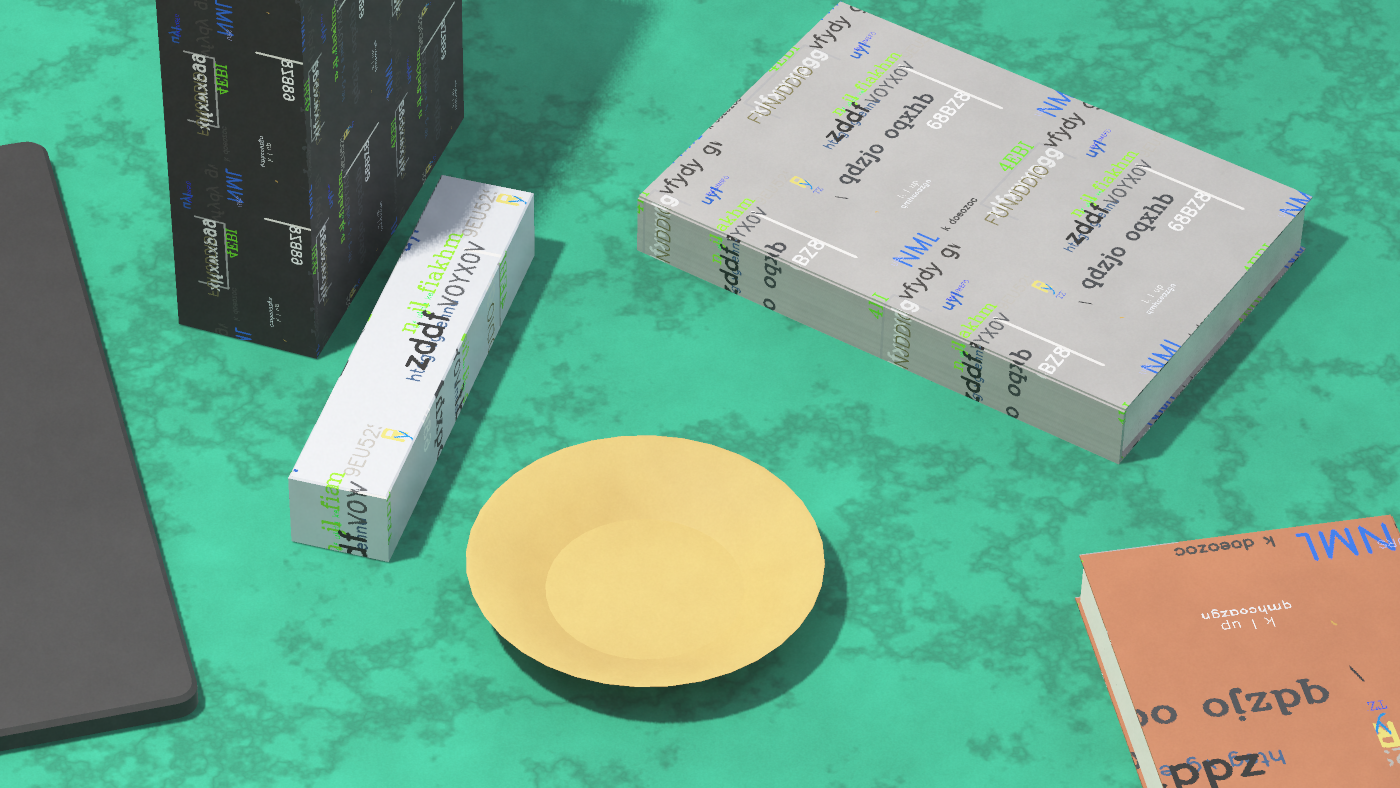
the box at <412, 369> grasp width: 0.05 meters
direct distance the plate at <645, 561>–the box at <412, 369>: 0.13 meters
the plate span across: 0.14 meters
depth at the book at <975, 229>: 2.10 meters
